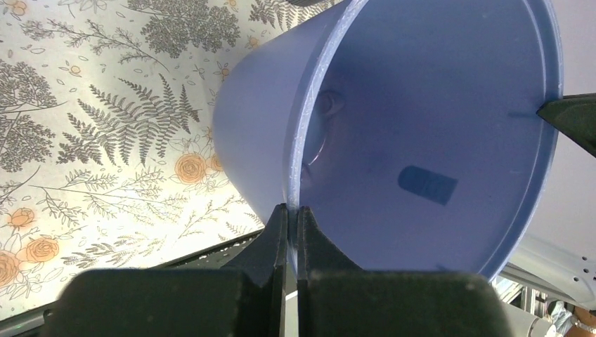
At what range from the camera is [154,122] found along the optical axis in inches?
14.17

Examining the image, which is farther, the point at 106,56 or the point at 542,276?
the point at 542,276

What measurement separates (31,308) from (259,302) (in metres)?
0.41

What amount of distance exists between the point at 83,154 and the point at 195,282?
0.37 metres

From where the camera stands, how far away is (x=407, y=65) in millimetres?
274

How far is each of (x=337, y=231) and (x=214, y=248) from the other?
206mm

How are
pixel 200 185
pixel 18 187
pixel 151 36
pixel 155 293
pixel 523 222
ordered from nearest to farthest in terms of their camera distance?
pixel 155 293 < pixel 523 222 < pixel 18 187 < pixel 151 36 < pixel 200 185

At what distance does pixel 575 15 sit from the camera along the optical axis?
22.48 inches

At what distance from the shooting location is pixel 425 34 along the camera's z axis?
24.2cm

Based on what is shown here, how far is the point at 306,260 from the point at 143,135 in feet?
1.10

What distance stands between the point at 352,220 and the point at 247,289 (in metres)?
0.29

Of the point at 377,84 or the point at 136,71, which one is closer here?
the point at 377,84

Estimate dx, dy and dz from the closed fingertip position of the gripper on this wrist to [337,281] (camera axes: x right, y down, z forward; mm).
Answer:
(6, -6, -115)

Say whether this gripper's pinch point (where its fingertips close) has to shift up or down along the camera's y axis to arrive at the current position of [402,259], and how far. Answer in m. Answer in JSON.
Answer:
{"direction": "down", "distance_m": 0.063}

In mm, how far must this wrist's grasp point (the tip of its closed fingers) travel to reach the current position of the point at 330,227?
175

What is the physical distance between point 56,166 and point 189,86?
0.17m

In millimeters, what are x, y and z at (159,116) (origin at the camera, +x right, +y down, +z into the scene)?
(-168, -66, 362)

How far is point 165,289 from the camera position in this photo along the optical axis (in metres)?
0.03

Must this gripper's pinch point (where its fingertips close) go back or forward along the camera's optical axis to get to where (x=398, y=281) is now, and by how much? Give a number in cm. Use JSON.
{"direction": "back", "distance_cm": 11.6}

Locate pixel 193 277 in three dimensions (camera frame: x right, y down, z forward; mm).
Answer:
(-12, 12, 33)

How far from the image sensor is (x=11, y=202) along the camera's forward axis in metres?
0.30

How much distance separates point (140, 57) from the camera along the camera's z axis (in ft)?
1.12

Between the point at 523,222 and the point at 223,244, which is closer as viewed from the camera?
the point at 523,222

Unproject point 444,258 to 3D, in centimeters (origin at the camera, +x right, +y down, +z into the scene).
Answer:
(13.1, 7.8, 27.1)

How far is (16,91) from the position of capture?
0.947 feet

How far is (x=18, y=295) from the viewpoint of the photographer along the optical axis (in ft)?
1.02

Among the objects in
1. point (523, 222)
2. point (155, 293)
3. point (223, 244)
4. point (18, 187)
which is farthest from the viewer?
point (223, 244)
